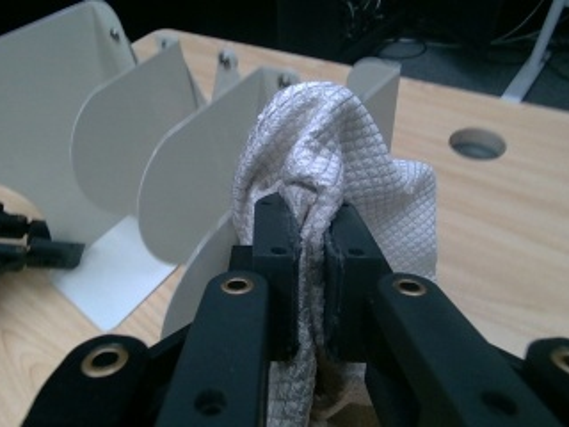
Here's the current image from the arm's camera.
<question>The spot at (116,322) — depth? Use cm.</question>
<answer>28.2 cm.</answer>
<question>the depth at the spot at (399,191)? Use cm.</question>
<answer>12.9 cm.</answer>
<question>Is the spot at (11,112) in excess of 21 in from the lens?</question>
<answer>No.</answer>
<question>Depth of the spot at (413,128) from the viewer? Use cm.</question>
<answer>39.9 cm.</answer>
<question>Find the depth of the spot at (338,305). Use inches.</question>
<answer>3.1 in.</answer>
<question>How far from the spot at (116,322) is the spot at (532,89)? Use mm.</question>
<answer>1678 mm.</answer>
